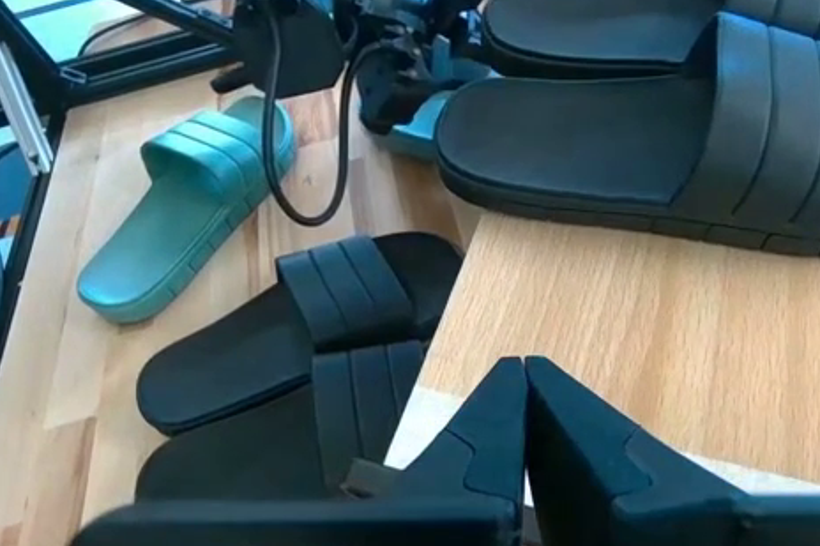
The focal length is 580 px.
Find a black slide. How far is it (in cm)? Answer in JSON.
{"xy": [759, 154], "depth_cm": 22.8}
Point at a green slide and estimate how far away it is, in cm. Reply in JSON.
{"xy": [202, 158], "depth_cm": 50.8}
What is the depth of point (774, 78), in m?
0.235
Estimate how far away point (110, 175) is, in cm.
60.1
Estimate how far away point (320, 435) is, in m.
0.348
